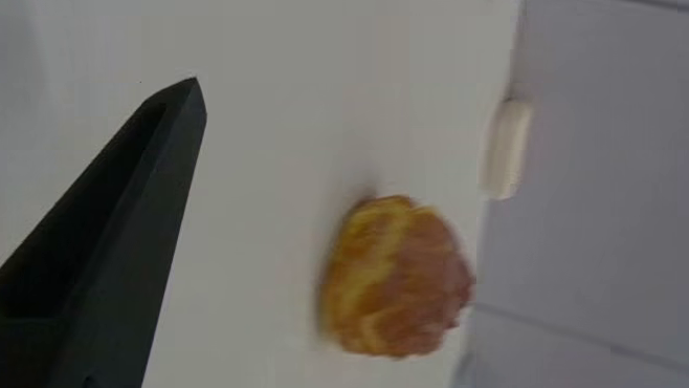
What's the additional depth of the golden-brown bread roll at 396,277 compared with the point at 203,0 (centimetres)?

12.9

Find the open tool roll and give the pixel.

no open tool roll in this image

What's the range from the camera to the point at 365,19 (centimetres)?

24.9

